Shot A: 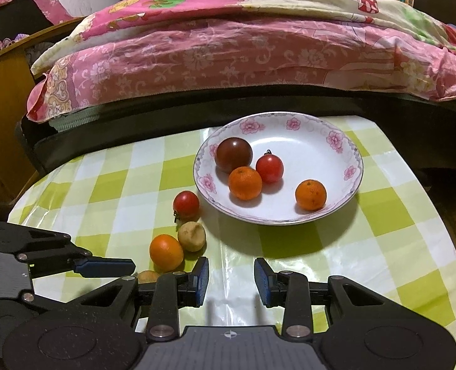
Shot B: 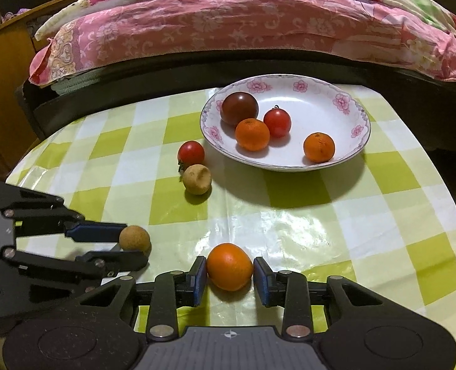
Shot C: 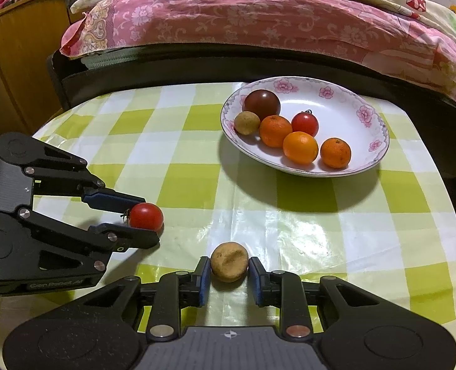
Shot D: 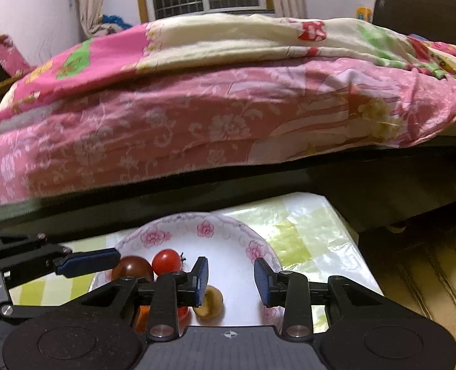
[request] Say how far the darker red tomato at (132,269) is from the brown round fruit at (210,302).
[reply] Somewhere around 0.077 m.
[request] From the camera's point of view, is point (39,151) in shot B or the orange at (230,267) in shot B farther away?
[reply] Point (39,151) in shot B, I'd say.
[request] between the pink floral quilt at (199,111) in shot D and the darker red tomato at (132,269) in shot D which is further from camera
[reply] I'd go with the pink floral quilt.
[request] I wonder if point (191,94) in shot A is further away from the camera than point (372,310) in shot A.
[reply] Yep
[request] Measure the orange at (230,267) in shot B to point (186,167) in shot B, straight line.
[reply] About 0.131 m, straight-line.
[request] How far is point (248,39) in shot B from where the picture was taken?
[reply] Its depth is about 0.298 m.
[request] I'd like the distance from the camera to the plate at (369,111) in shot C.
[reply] The plate at (369,111) in shot C sits about 0.236 m away.
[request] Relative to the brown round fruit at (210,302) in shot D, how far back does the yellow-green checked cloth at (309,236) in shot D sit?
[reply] My estimate is 0.063 m.
